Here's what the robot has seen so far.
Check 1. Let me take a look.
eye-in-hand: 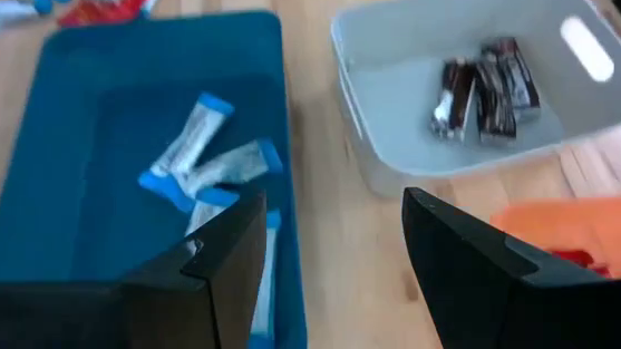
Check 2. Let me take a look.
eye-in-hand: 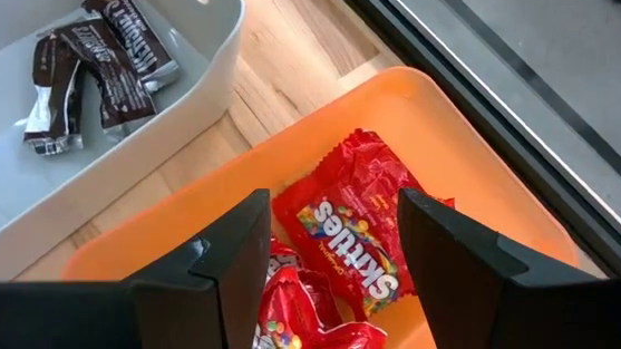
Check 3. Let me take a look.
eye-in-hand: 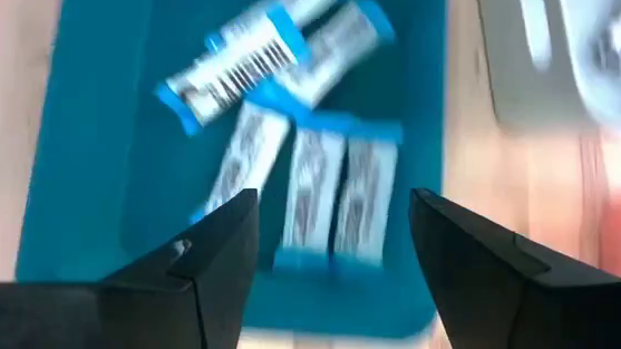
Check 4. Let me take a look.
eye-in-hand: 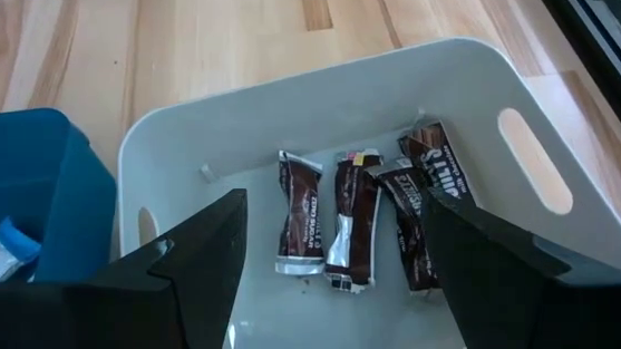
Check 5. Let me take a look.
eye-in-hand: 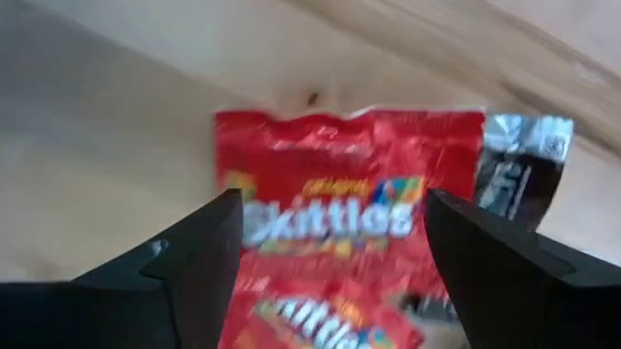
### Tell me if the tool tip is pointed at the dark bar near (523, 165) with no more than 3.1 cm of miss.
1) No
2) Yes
1

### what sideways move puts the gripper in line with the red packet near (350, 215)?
0.4 cm right

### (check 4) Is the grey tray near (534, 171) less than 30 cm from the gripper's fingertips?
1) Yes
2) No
1

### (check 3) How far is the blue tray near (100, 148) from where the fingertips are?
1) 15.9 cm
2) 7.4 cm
1

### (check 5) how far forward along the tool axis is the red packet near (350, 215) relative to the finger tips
1.1 cm

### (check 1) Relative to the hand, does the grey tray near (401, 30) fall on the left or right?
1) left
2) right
2

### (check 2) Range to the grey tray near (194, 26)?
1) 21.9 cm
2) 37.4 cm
1

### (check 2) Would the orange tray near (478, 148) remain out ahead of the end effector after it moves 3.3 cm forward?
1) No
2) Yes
2

